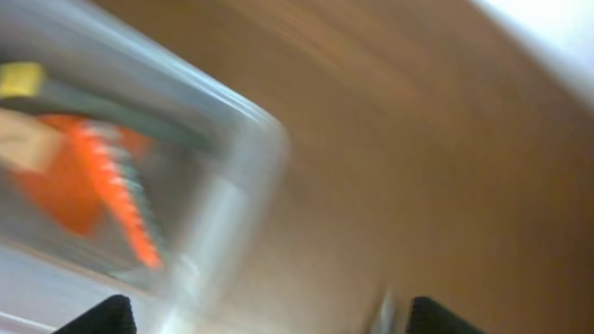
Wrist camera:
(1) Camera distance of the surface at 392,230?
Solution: Depth: 38 centimetres.
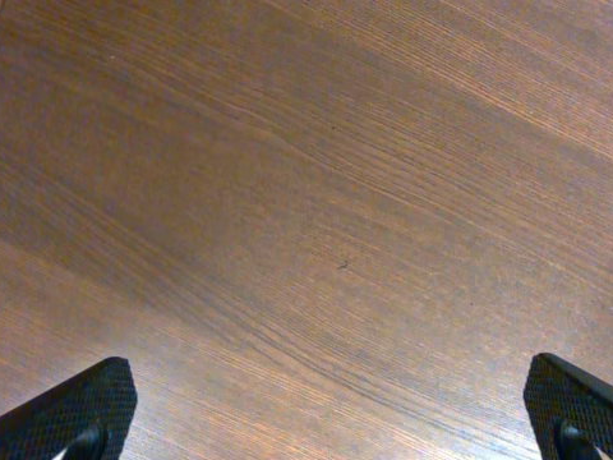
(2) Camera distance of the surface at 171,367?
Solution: Depth: 36 centimetres.
